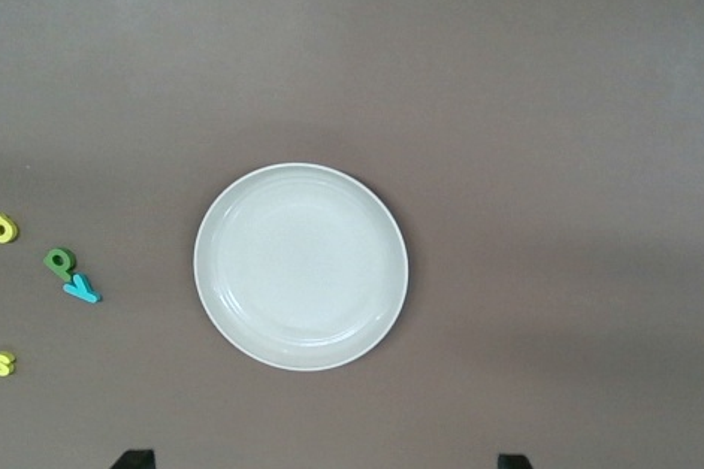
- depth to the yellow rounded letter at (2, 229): 0.567 meters
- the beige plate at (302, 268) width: 0.200 meters
